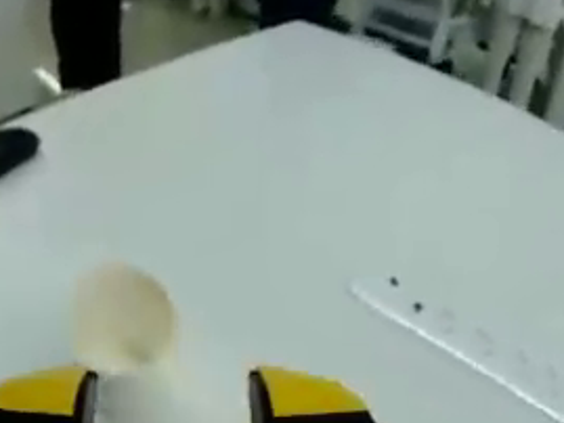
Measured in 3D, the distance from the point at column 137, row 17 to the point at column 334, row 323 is 3.328 m.
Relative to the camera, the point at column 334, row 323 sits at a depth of 0.351 m.
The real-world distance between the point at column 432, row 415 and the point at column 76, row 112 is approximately 0.533 m.
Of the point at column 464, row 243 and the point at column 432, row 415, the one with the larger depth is the point at column 464, row 243.
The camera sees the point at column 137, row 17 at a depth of 3.058 m.
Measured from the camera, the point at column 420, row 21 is 2.091 m away.
